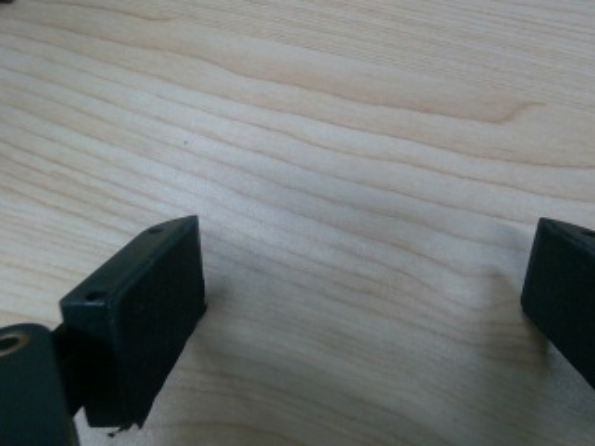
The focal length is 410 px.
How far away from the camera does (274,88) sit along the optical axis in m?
0.14

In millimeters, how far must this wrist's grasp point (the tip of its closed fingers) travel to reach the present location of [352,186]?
17

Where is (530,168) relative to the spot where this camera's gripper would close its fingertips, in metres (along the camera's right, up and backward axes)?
(0.053, 0.023, -0.003)

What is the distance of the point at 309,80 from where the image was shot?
0.14 metres

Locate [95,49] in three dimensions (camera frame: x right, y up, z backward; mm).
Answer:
(-72, 63, -150)

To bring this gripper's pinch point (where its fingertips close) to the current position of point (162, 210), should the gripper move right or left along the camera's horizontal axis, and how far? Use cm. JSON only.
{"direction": "left", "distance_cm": 5.4}

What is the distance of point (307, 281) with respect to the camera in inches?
4.08

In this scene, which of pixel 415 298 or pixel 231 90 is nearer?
pixel 415 298

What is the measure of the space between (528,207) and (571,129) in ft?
0.11

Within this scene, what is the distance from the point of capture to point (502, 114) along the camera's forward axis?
12.5 centimetres

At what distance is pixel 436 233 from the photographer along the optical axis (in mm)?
108

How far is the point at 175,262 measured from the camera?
0.08 meters

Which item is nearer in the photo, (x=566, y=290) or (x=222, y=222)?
(x=566, y=290)

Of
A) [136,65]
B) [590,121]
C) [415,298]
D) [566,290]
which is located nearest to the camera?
[566,290]

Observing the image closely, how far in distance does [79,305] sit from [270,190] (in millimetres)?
65

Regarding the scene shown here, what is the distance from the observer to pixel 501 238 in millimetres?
105

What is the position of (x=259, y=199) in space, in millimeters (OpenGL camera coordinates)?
(-11, 7, -116)

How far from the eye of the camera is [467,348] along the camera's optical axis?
93 mm

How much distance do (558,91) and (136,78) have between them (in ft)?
0.47

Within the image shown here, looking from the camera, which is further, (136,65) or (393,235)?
(136,65)

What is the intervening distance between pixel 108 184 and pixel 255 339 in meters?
0.06

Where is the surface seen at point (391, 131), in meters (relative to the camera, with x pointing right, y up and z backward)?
(0.029, 0.029, -0.124)

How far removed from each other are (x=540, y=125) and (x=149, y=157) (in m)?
0.12

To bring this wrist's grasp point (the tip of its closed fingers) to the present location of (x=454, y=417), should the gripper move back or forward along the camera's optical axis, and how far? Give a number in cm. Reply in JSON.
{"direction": "back", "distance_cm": 2.5}

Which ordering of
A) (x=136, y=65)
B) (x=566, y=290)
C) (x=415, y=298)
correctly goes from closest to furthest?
(x=566, y=290) < (x=415, y=298) < (x=136, y=65)

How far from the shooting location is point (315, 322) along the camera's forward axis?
0.10 m

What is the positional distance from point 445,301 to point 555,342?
0.03 metres
